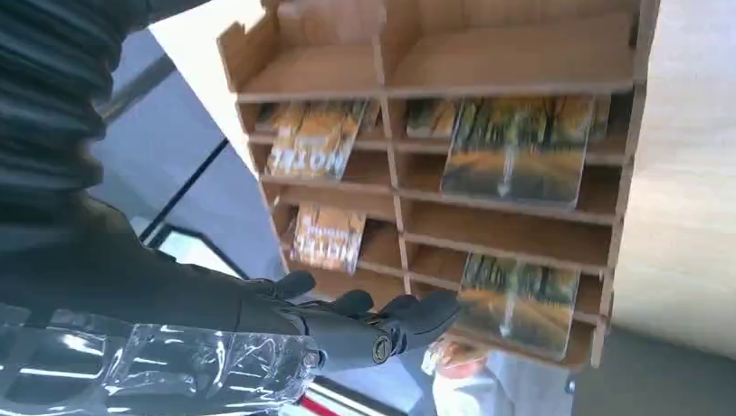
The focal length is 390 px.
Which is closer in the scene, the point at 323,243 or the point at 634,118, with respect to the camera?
the point at 634,118

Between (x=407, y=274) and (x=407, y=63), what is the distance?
110 mm

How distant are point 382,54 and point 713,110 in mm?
173

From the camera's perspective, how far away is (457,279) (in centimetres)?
20.6

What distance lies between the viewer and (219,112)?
0.404 metres

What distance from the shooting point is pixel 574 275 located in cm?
17.9

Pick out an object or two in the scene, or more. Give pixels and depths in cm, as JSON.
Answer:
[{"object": "card rack", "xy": [488, 168], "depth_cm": 15.8}]

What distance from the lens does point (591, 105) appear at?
14.8cm

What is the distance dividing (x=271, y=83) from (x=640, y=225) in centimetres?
26.9

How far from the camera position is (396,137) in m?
0.185

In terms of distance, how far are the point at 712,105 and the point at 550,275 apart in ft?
0.400

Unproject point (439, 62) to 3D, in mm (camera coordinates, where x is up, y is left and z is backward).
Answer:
(65, -32, -174)

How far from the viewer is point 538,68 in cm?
15.0

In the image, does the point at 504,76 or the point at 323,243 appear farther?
the point at 323,243

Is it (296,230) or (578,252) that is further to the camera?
(296,230)

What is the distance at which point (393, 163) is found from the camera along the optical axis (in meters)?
0.190

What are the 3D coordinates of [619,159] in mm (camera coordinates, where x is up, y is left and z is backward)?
(17, -91, -141)

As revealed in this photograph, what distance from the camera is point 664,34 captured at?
0.182 m
